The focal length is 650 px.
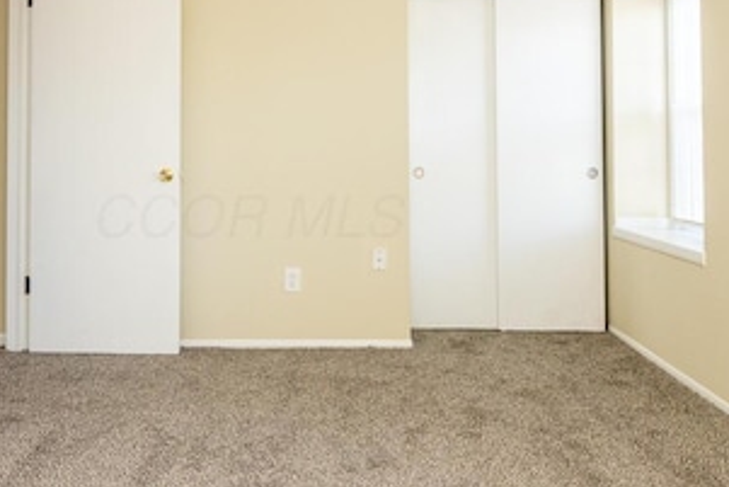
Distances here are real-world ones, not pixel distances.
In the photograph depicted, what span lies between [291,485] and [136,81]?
2064 millimetres

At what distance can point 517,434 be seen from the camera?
2.44 m

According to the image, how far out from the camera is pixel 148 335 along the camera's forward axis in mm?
3129

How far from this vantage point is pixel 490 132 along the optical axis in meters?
3.86

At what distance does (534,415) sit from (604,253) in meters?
1.55

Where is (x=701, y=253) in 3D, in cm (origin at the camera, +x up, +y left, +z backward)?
(-3, -134, -298)

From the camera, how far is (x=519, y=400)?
2785 mm

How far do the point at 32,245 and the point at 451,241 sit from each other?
90.2 inches

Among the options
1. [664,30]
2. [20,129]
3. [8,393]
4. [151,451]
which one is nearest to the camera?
[151,451]

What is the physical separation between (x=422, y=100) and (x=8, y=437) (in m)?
2.74

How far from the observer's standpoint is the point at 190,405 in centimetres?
253

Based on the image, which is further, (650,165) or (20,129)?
(650,165)

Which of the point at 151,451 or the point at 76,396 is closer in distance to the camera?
the point at 151,451

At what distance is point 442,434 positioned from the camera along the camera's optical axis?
241cm

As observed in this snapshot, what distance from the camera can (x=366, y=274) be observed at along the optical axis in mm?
3462

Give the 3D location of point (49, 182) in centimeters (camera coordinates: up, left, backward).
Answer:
(30, 158, -300)

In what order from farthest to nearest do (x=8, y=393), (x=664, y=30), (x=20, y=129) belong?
(x=664, y=30) → (x=20, y=129) → (x=8, y=393)

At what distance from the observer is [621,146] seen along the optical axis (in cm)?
373

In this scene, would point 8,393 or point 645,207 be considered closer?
point 8,393

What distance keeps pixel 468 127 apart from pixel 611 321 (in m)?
1.32

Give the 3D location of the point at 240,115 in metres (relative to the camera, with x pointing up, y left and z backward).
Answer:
(0.67, 0.66, -3.28)

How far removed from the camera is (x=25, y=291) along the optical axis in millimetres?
3052

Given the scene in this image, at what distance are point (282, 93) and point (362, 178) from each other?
605 millimetres
